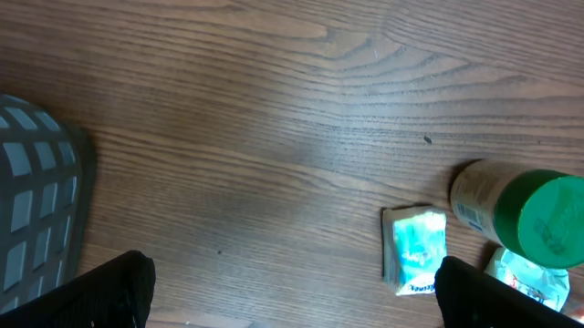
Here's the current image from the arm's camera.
1. Determine the axial distance between the fingertips and the basket located at (37, 210). Answer in centimeters.
Moving straight along its axis, the tool tip reaches the level of the basket located at (37, 210) after 7.8 cm.
2. lateral offset of the basket located at (37, 210) from the gripper fingers? Answer in centimeters.
The TCP must translate sideways to align with the basket located at (37, 210), by 15.6 cm to the left.
